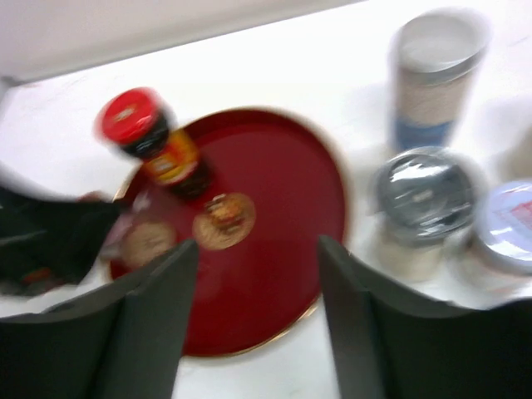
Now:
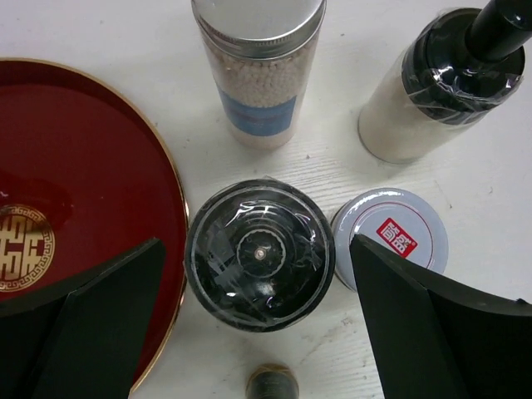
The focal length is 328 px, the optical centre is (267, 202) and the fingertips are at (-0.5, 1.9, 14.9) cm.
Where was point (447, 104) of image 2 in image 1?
out of view
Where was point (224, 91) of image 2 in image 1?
[397, 118]
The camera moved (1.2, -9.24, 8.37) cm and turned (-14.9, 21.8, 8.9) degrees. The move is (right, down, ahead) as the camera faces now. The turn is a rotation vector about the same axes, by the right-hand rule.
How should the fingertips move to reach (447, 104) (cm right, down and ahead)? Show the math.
In image 1: out of view, so can't triangulate
Depth ≈ 17.3 cm
Right of the camera = (x − centre x) × depth ÷ focal length = (447 − 267) × 17.3 ÷ 328 = 9.5 cm
Down from the camera = (y − centre y) × depth ÷ focal length = (104 − 202) × 17.3 ÷ 328 = -5.2 cm
From the fingertips = (right, down, depth) − fingertips = (9.5, -5.2, 17.3) − (-0.5, 1.9, 14.9) = (10.0, -7.1, 2.4) cm
Between the fingers? no
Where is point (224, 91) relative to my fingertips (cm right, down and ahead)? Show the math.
In image 1: (397, 118)
Lens distortion: small
With the camera's turn undone = (397, 118) rotated by (14.9, -21.8, -8.9) degrees = (251, 16)
Parallax in y = 16 − 91 = -75 px
Pixels from centre = 16 − 202 = -186 px
Depth = (focal length × move down − pixels from centre × move ahead) ÷ parallax = (328 × (-9.24) − (-186) × 8.37) ÷ (-75) = (-3030.72 − (-1556.82)) ÷ (-75) = -1473.9 ÷ (-75) = 19.7 cm
Right of the camera = (x − centre x) × depth ÷ focal length = (224 − 267) × 19.7 ÷ 328 = -2.6 cm
Down from the camera = (y − centre y) × depth ÷ focal length = (91 − 202) × 19.7 ÷ 328 = -6.7 cm
From the fingertips = (right, down, depth) − fingertips = (-2.6, -6.7, 19.7) − (-0.5, 1.9, 14.9) = (-2.1, -8.6, 4.8) cm
Between the fingers? no
